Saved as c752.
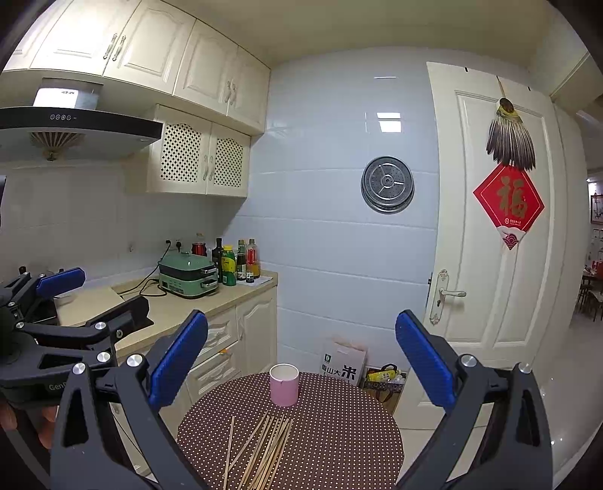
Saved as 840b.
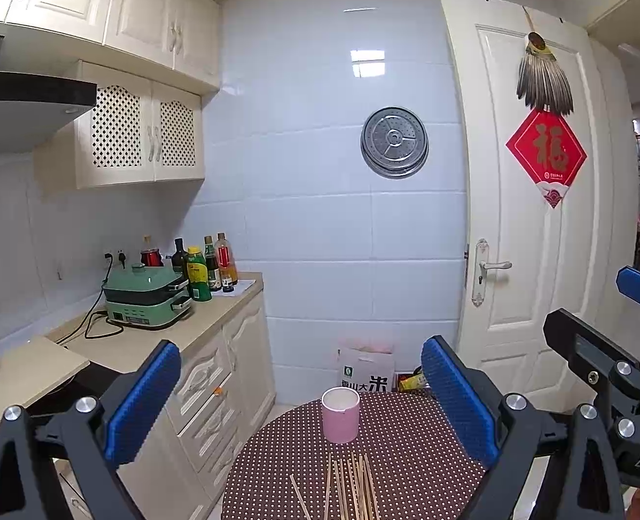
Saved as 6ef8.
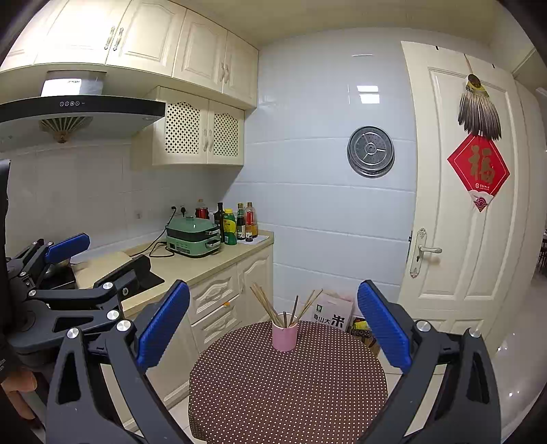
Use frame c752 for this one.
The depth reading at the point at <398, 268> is 44.7 inches.
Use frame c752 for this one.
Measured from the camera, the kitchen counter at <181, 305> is 37.5 inches away.
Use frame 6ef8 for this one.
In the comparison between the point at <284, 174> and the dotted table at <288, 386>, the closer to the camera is the dotted table at <288, 386>.
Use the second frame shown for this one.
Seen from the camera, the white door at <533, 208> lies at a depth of 35.2 inches.
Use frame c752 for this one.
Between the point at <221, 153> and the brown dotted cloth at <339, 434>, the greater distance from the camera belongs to the point at <221, 153>.
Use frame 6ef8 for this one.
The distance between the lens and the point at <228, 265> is 43.3 inches.
